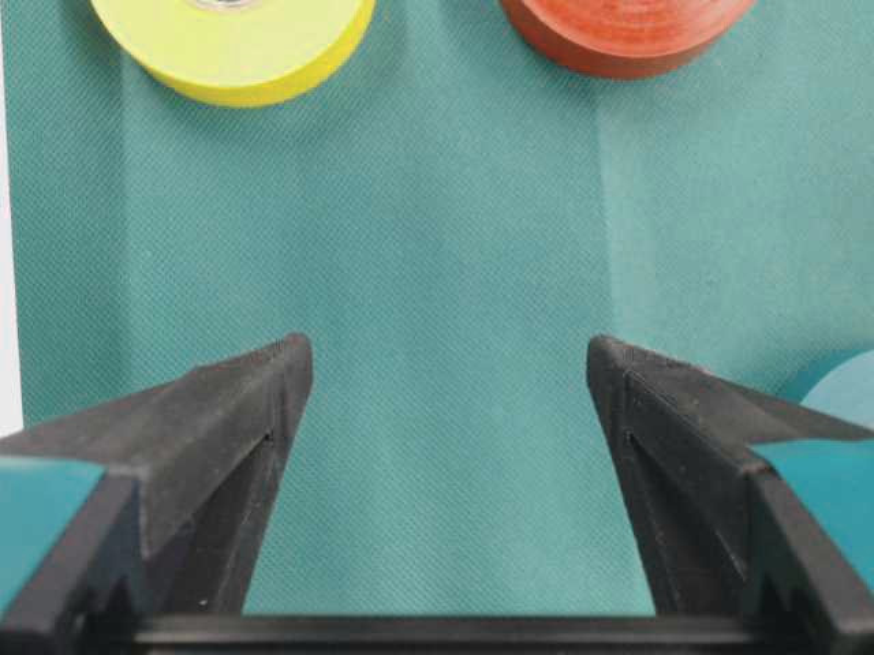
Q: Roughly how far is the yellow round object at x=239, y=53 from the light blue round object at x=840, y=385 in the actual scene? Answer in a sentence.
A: The distance is about 169 mm.
